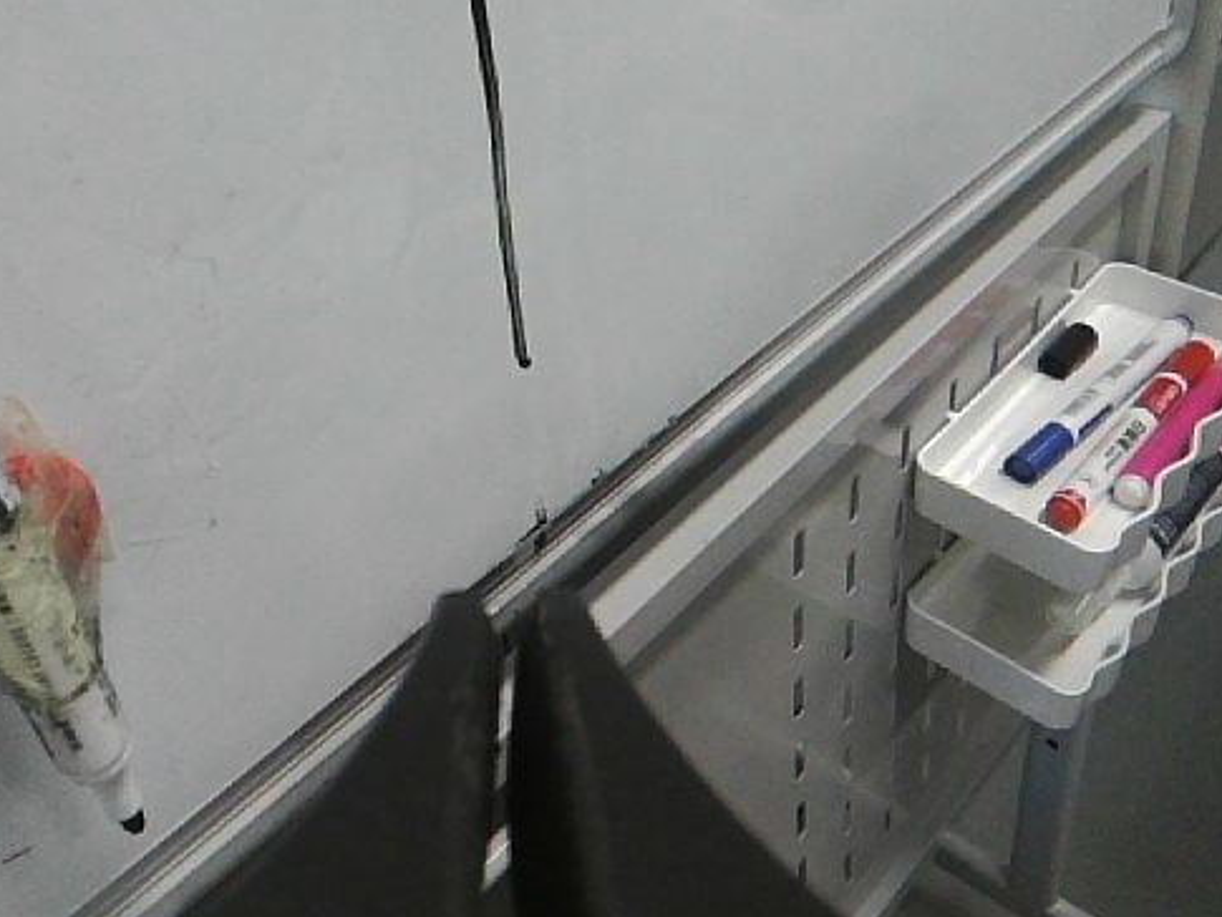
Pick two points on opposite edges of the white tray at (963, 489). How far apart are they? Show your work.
True size ≈ 9.2 cm
Edges: (1020, 354), (1184, 479)
Apparent size = √((1184 − 1020)² + (479 − 354)²) = 206 px
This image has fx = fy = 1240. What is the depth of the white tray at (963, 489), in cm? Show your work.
Depth = focal length × true size ÷ apparent size = 1240 × 9.2 ÷ 206 = 55.4 cm
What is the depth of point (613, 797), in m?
0.079
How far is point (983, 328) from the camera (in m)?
0.550
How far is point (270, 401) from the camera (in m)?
0.259
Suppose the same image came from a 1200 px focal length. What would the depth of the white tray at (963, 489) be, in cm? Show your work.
Depth = focal length × true size ÷ apparent size = 1200 × 9.2 ÷ 206 = 53.6 cm
